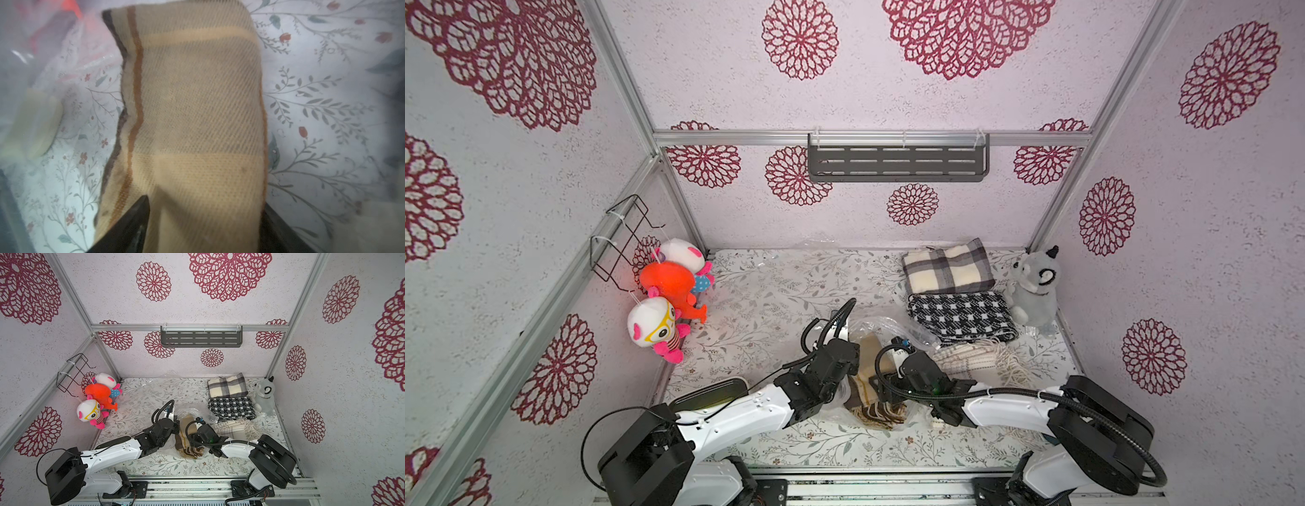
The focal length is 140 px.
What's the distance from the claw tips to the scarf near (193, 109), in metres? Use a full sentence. The scarf near (193, 109) sits 0.061 m from the gripper's fingertips.
